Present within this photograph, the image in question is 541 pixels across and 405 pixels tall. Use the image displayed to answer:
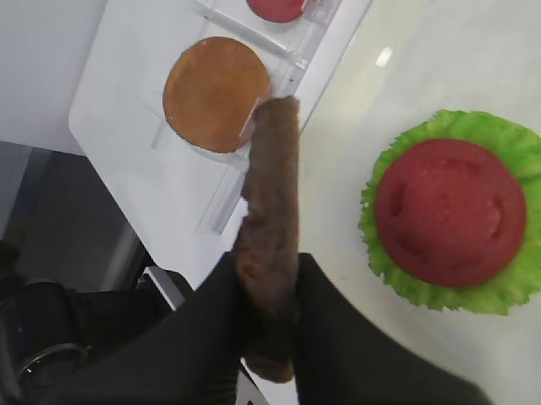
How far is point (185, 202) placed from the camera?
461mm

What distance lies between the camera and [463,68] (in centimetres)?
26.3

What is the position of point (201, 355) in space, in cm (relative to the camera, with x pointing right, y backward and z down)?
(-1.1, -6.6, 2.6)

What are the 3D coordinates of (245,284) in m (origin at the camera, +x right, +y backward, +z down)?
(-0.007, -0.102, 0.023)

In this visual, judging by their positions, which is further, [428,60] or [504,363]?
[428,60]

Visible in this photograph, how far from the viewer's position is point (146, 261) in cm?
54.0

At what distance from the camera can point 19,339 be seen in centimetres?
38.8

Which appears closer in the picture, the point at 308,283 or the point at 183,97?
the point at 308,283

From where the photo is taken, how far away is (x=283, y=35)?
0.378 meters

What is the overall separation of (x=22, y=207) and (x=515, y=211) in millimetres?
877

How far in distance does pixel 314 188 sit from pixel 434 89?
0.114 meters

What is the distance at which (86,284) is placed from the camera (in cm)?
63.6

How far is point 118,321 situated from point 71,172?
374 millimetres

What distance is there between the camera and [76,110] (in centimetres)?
70.4

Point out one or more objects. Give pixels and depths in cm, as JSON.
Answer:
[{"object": "patty", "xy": [272, 194], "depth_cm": 10.2}]

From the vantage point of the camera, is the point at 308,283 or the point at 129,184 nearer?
the point at 308,283

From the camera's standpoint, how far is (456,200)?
0.746 ft

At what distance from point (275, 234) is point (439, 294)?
0.170 metres
